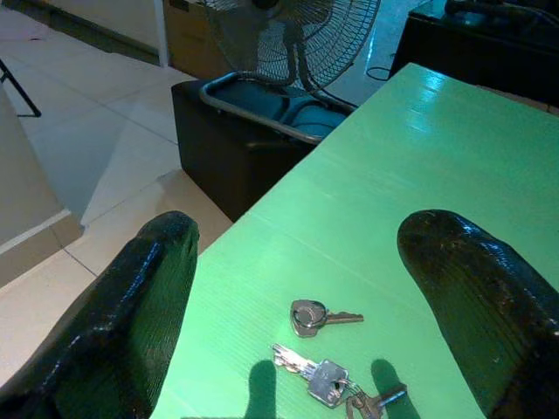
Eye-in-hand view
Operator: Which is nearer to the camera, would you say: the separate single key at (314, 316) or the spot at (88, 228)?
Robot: separate single key at (314, 316)
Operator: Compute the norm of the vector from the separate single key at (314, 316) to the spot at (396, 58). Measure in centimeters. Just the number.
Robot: 85.3
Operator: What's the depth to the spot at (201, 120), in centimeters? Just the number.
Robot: 91.5
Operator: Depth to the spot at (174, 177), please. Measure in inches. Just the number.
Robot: 44.8
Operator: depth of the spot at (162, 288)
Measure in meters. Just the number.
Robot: 0.074
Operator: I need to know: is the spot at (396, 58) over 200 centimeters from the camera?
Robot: No.
